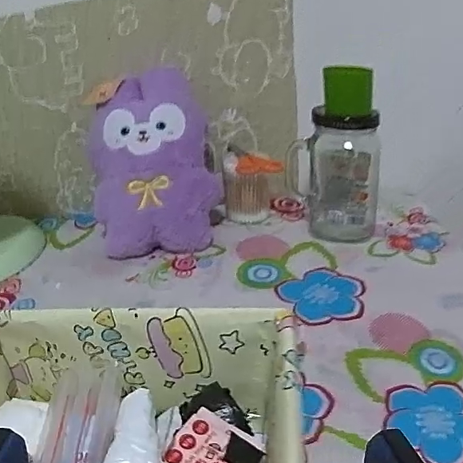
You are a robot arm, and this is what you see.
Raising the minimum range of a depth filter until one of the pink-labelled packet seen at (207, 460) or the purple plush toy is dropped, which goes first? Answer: the pink-labelled packet
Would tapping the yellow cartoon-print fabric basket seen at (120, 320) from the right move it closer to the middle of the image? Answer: no
